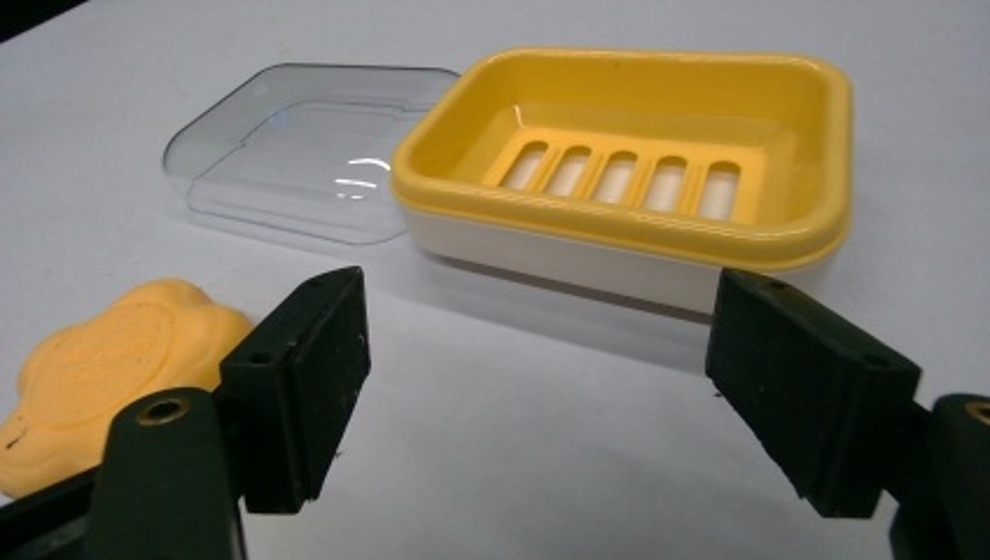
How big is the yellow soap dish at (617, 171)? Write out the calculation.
Physical span ≈ 12.2 cm
Edge pixels: (393, 174), (848, 184)
Span in the image = √((848 - 393)² + (184 - 174)²) = 455 px
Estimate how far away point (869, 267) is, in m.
0.147
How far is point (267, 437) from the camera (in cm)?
6.6
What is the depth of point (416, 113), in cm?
25.1
